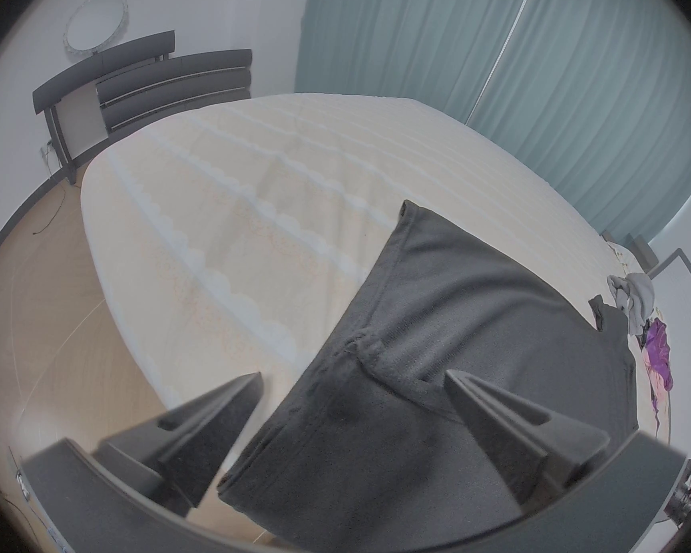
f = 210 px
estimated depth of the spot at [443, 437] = 10 cm
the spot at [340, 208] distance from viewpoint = 20 cm
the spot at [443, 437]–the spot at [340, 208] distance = 20 cm
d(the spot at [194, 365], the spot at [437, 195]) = 31 cm
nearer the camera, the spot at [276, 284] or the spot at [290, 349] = the spot at [290, 349]
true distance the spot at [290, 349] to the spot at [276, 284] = 5 cm
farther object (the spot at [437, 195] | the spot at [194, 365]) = the spot at [437, 195]
